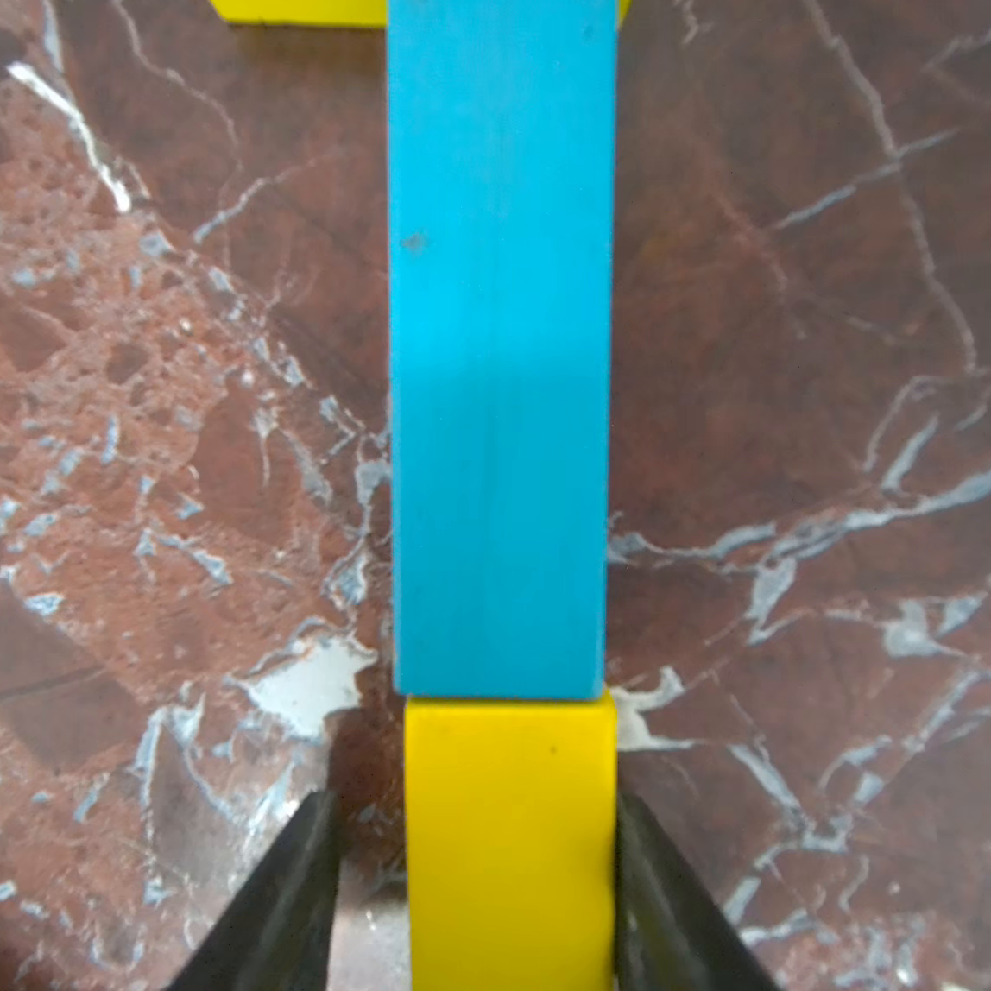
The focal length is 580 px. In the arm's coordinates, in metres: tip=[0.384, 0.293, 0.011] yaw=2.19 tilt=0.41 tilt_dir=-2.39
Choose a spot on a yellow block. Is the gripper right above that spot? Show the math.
Yellow block: pixel (510, 766)
Going straight down, the gripper lands at: (470, 815)
Error right in the picture ~ 0.006 m
Error up in the picture ~ 0.015 m
Picture right, in the arm's axes = (cos(yaw), sin(yaw)) = (cos(2.19), sin(2.19)) = (-0.580, 0.814)
Picture up, in the arm's axes = (-sin(yaw), cos(yaw)) = (-0.814, -0.580)
Move = error right * picture right + error up * picture up = 0.006 * (-0.580, 0.814) + 0.015 * (-0.814, -0.580) = (-0.016, -0.004) m
New position = tip + move = (0.384, 0.293) + (-0.016, -0.004) = (0.368, 0.289) m
Distance to move = sqrt((-0.016)**2 + (-0.004)**2) = 0.016 m
Lined up (within 0.02 m)? 0.016 < 0.02, so yes
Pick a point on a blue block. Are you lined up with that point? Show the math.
Blue block: pixel (498, 40)
Going straight down, the gripper lands at: (470, 815)
Error right in the picture ~ 0.004 m
Error up in the picture ~ 0.105 m
Picture right, in the arm's axes = (cos(yaw), sin(yaw)) = (cos(2.19), sin(2.19)) = (-0.580, 0.814)
Picture up, in the arm's axes = (-sin(yaw), cos(yaw)) = (-0.814, -0.580)
Move = error right * picture right + error up * picture up = 0.004 * (-0.580, 0.814) + 0.105 * (-0.814, -0.580) = (-0.088, -0.058) m
New position = tip + move = (0.384, 0.293) + (-0.088, -0.058) = (0.296, 0.235) m
Distance to move = sqrt((-0.088)**2 + (-0.058)**2) = 0.105 m
Lined up (within 0.02 m)? 0.105 >= 0.02, so no
